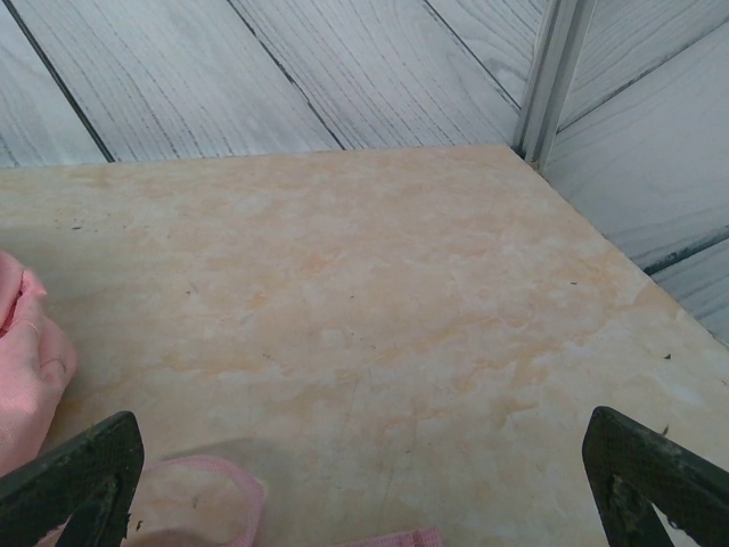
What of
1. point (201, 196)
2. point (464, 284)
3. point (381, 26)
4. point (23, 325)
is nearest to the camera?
point (23, 325)

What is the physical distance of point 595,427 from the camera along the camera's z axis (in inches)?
3.56

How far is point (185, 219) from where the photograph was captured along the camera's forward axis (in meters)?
0.324

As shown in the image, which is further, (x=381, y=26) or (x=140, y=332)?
(x=381, y=26)

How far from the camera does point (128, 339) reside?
23.8cm

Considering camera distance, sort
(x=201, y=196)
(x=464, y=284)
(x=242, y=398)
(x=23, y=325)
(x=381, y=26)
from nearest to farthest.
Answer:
(x=23, y=325) → (x=242, y=398) → (x=464, y=284) → (x=201, y=196) → (x=381, y=26)

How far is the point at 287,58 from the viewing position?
431 mm

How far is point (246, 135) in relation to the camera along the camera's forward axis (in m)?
0.448

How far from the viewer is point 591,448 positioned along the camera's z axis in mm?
92

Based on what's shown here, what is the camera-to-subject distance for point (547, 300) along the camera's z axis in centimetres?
27.2

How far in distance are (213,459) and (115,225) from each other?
8.08 inches

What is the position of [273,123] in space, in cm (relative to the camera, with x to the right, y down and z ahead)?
(-9.3, -15.1, 44.9)

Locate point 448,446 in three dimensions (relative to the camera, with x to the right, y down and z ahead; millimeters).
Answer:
(36, 77, 196)

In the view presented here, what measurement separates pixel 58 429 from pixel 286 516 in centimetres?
11.1

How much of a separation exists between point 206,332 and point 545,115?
15.33 inches

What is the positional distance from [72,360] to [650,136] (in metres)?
0.456

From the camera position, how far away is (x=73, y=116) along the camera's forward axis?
408 mm

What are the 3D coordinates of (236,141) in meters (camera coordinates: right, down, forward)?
(-0.131, -0.133, 0.449)

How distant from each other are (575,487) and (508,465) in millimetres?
28

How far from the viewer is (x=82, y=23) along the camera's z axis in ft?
1.231

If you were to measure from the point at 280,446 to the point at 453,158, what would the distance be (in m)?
0.317

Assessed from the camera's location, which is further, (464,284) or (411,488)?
(464,284)

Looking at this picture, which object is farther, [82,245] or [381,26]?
[381,26]
